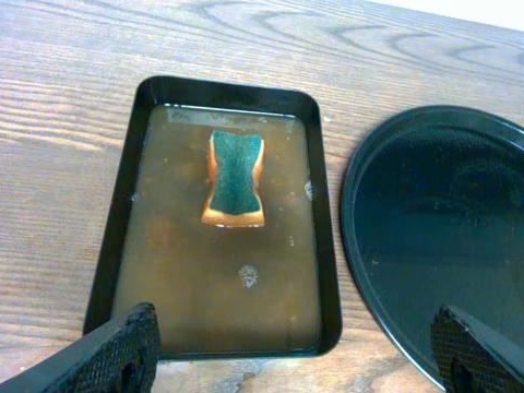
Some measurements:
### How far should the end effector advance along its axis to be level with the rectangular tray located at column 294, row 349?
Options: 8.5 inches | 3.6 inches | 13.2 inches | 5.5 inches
5.5 inches

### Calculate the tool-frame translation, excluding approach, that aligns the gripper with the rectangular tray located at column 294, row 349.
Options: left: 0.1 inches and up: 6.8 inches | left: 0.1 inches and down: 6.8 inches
left: 0.1 inches and down: 6.8 inches

